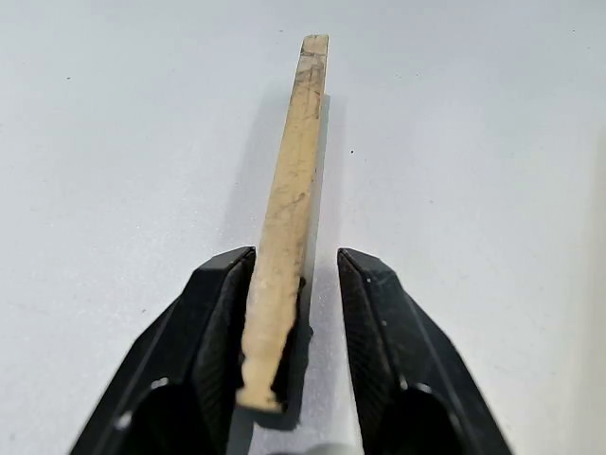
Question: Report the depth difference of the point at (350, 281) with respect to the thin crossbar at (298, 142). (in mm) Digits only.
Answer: -24

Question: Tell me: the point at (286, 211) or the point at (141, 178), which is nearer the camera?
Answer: point at (286, 211)

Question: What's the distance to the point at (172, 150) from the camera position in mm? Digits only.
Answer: 134

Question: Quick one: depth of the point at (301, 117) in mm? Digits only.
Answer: 110

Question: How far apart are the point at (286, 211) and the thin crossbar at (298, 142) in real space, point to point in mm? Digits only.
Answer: 30

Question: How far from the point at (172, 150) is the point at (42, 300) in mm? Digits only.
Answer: 78

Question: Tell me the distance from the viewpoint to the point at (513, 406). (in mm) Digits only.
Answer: 83

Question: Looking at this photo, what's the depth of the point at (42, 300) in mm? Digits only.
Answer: 99

